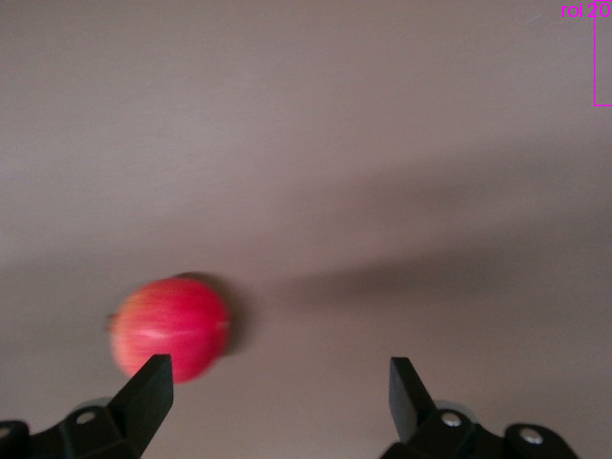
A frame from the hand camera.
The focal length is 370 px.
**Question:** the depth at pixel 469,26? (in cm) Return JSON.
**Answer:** {"estimate_cm": 25.7}

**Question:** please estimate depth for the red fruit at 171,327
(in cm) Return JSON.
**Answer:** {"estimate_cm": 24.8}

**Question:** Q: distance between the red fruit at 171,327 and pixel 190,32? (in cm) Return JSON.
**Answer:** {"estimate_cm": 21.2}

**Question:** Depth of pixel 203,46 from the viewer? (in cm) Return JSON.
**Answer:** {"estimate_cm": 27.1}

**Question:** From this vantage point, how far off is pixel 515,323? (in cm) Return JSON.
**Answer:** {"estimate_cm": 29.5}

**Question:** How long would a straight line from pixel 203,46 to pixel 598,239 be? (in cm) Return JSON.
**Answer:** {"estimate_cm": 32.9}

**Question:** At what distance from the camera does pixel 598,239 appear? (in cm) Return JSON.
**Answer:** {"estimate_cm": 27.8}

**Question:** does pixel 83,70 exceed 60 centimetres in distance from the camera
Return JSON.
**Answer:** {"estimate": false}

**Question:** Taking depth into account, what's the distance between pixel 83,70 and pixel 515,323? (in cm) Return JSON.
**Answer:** {"estimate_cm": 39.3}

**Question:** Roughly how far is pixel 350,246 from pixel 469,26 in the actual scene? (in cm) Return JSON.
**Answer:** {"estimate_cm": 17.8}

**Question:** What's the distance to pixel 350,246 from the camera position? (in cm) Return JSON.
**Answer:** {"estimate_cm": 29.3}

